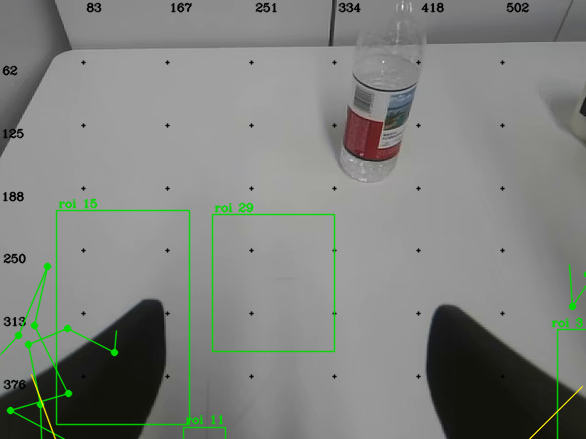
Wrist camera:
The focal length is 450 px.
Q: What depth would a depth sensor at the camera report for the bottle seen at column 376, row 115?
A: 43.0 cm
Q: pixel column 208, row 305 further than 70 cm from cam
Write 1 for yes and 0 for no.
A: 0
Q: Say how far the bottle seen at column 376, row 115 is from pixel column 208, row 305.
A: 23.6 cm
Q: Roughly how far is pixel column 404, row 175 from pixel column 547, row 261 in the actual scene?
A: 16.8 cm
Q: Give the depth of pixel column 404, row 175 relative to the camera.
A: 51.7 cm
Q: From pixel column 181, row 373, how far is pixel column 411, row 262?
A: 22.9 cm
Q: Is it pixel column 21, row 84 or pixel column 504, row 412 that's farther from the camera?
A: pixel column 21, row 84
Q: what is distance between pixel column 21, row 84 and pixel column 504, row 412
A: 72.0 cm
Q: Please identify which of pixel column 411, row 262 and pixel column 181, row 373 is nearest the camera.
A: pixel column 181, row 373
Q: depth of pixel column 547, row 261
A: 43.5 cm
